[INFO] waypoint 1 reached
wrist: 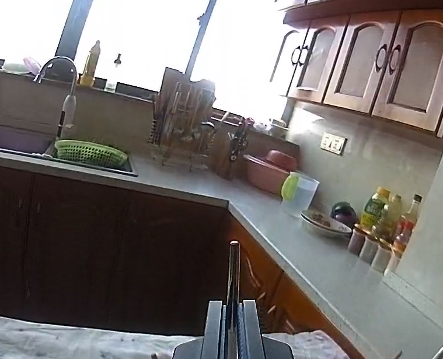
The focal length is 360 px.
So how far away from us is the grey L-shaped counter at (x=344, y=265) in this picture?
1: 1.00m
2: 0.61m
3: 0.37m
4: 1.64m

1: 1.00m

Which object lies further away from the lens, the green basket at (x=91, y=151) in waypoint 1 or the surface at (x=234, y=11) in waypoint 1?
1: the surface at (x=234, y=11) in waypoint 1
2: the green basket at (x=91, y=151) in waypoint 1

1: the surface at (x=234, y=11) in waypoint 1

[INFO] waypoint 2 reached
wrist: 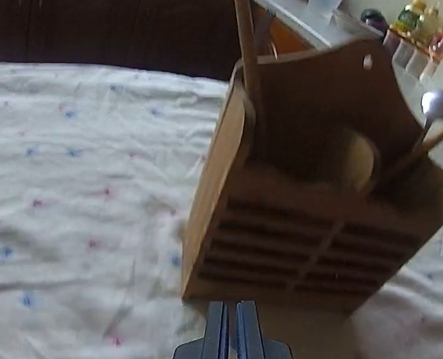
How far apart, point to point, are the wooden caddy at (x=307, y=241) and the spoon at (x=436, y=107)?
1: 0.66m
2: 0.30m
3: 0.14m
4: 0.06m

3: 0.14m

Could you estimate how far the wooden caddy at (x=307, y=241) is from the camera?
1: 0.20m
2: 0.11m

1: 0.20m

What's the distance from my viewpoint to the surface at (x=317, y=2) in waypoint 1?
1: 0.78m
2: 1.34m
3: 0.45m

2: 1.34m

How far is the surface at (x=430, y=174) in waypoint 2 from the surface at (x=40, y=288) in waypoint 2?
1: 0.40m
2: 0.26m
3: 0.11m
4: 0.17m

2: 0.26m

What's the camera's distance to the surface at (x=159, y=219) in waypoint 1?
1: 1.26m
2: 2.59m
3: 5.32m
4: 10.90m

1: 1.26m

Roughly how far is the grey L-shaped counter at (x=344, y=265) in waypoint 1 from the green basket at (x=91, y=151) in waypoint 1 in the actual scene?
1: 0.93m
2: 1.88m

1: 0.93m

